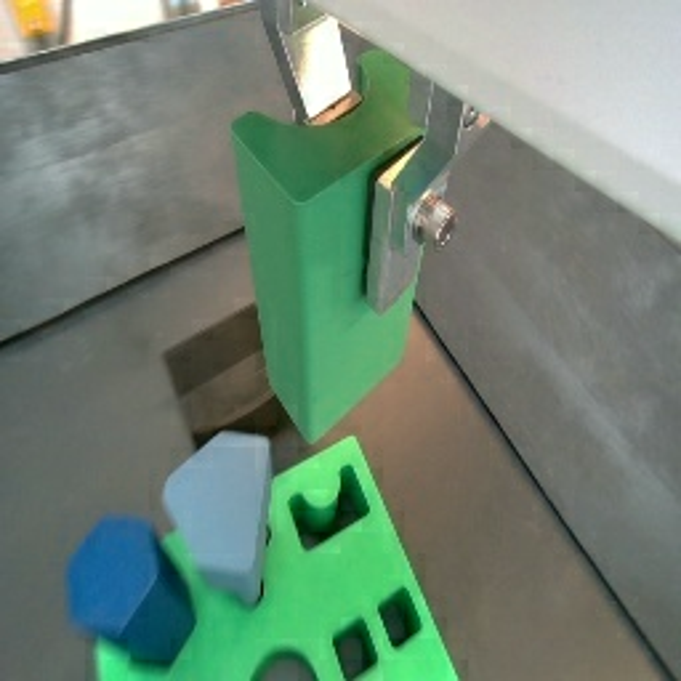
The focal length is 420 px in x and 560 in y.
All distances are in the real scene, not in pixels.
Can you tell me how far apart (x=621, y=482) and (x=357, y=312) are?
0.356 m

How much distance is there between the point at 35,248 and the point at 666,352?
0.649 m

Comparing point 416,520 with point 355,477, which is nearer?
point 355,477

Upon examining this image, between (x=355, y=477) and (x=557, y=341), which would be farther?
(x=557, y=341)

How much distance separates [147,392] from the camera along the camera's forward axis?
1.472 ft

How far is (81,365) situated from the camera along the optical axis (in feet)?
1.506

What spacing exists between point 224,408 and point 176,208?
0.215m

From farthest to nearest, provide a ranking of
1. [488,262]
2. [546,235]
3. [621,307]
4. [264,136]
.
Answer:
1. [488,262]
2. [546,235]
3. [621,307]
4. [264,136]

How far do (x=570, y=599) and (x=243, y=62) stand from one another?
1.930 ft

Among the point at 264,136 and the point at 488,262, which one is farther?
the point at 488,262

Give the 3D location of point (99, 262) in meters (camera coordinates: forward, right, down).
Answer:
(0.490, -0.276, -0.072)

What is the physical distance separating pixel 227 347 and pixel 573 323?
14.23 inches

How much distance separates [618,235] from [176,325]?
47.9cm

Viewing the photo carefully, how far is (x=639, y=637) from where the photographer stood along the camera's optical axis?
14.37 inches

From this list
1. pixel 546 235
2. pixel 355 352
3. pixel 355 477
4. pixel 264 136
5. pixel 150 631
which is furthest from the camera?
pixel 546 235

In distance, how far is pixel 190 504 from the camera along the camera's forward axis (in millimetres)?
245

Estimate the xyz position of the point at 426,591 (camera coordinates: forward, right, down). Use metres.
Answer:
(0.372, 0.085, 0.167)

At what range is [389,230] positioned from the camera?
12.7cm

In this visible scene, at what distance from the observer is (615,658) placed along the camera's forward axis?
1.169 feet

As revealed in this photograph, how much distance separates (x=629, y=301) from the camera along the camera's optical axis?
39.5cm

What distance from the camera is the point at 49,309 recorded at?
472 mm

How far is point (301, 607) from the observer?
0.316 m

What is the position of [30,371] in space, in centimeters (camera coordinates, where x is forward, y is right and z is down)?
(45.3, -33.2, 2.3)
